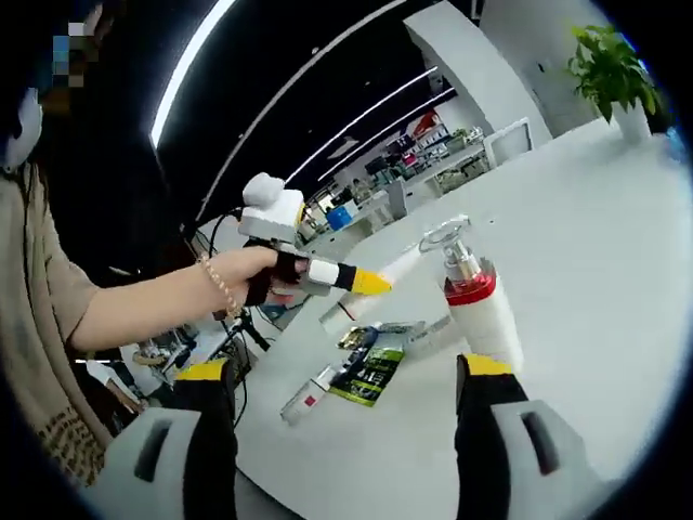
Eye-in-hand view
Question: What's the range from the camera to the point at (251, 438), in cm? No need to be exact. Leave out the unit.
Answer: 30

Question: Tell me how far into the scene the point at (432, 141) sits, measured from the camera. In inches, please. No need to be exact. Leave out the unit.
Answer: 191

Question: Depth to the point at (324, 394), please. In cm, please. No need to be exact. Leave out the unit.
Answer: 32

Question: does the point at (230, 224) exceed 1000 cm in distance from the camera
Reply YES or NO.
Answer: NO

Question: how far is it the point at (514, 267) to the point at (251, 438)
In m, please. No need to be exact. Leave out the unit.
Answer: 0.54

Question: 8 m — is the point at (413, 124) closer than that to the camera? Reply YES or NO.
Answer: YES

